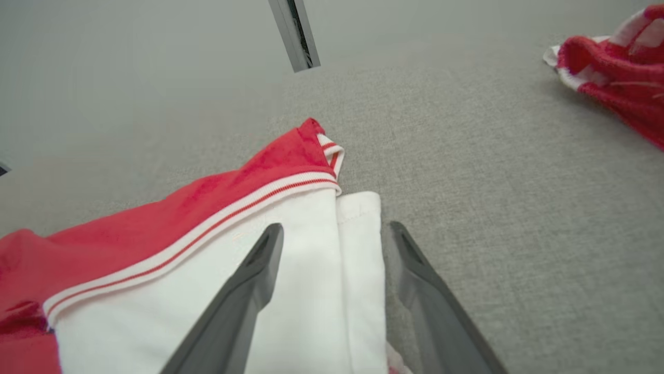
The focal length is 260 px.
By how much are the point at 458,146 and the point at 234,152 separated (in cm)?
16.9

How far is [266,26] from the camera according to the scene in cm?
54.5

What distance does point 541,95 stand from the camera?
17.5 centimetres

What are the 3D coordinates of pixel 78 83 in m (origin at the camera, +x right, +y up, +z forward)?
(-0.618, 0.297, 0.601)

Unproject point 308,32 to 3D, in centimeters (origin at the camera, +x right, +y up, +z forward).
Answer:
(-5.0, 38.1, 56.2)

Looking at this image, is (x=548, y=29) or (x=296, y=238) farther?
(x=548, y=29)

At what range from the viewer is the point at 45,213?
0.785ft

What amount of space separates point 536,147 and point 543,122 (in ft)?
0.09

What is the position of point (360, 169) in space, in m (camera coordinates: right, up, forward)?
(0.019, 0.023, 0.166)

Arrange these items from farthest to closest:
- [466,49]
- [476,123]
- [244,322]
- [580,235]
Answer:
[466,49] > [476,123] > [580,235] > [244,322]

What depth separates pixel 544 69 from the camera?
197 mm

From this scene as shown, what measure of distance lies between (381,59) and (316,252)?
0.818 feet

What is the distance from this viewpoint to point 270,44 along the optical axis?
570 millimetres

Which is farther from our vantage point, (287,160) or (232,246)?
(287,160)

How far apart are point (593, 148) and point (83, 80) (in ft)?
3.01

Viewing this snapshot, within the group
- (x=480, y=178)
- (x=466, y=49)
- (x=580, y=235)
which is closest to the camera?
(x=580, y=235)

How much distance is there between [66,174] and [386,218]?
1.247 ft

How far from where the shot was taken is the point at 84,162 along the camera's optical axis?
0.30 meters

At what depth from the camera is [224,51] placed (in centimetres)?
57.3

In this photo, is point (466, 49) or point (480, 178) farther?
point (466, 49)

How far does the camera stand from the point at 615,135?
0.457 ft

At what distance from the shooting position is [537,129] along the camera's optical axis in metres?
0.15

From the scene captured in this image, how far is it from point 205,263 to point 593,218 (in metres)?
0.19
